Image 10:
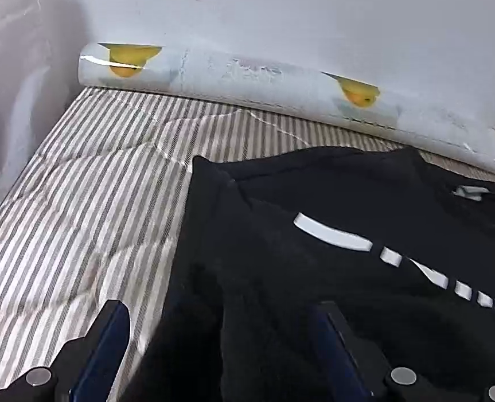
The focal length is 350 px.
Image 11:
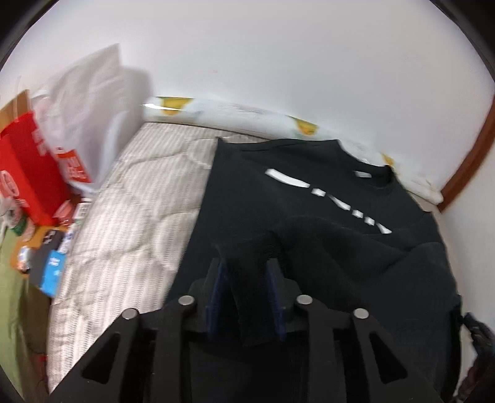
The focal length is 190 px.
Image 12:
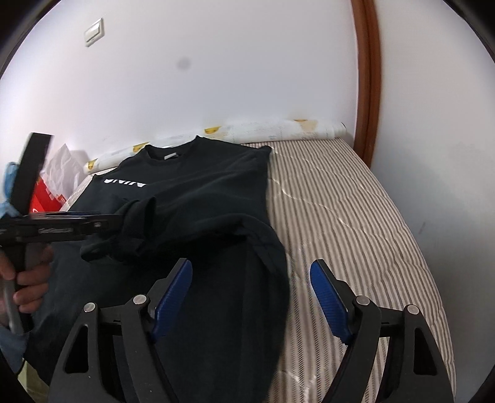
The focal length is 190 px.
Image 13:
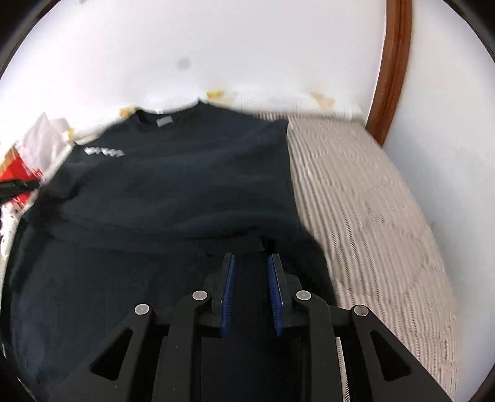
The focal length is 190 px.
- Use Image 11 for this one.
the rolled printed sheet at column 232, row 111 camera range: 0.293 m.
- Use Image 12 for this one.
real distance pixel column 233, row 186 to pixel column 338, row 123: 0.407 m.
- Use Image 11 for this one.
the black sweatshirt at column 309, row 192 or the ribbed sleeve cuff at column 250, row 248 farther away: The black sweatshirt.
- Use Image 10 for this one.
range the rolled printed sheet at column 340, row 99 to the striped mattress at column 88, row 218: 0.265 m.
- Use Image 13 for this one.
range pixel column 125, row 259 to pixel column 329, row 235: 0.224 m.
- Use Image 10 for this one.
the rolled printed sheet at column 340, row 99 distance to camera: 0.346 m.
